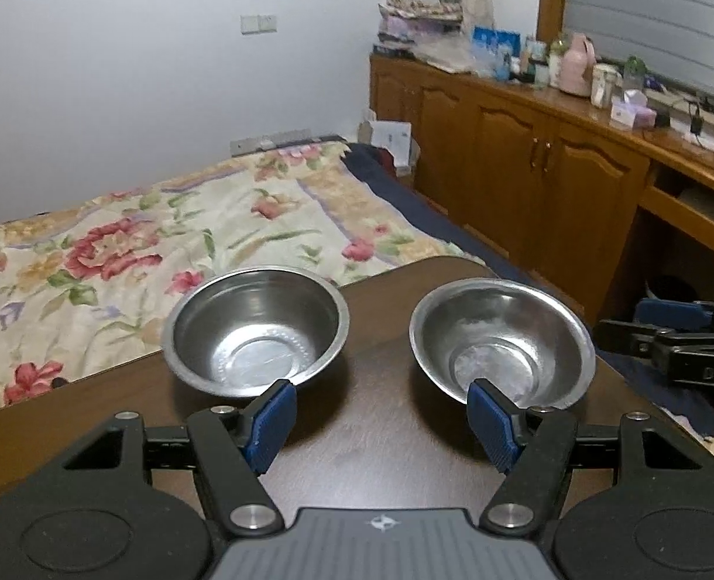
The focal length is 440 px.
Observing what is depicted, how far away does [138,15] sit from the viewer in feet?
4.50

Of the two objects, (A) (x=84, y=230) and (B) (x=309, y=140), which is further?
(B) (x=309, y=140)

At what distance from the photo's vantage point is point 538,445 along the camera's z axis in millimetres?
80

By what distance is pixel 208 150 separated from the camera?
1.88 meters

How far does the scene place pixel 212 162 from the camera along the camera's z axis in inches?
75.62

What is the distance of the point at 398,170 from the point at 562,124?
88.0 centimetres

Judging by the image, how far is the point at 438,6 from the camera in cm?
170.8

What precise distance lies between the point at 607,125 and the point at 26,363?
1.52 metres

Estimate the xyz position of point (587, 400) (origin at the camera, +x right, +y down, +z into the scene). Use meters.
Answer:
(0.167, 0.081, 0.281)

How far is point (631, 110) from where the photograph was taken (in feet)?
3.35

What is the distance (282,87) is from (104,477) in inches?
82.15

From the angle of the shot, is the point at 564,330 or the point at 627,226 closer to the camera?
the point at 564,330

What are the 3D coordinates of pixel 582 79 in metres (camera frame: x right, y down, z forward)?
(0.782, -0.744, 1.261)

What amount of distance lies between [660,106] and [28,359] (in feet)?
6.18

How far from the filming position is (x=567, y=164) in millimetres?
1200

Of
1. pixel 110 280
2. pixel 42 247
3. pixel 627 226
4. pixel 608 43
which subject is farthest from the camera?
pixel 608 43

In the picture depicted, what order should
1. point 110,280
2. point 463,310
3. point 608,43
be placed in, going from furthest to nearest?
1. point 608,43
2. point 110,280
3. point 463,310

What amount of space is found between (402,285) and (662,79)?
59.35 inches

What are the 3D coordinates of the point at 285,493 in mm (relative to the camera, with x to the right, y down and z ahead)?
(-43, 117, 233)

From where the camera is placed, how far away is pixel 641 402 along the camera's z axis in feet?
0.90

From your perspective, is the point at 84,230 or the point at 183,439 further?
the point at 84,230

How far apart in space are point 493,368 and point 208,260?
73.8 centimetres

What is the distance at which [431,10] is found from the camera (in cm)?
169.0
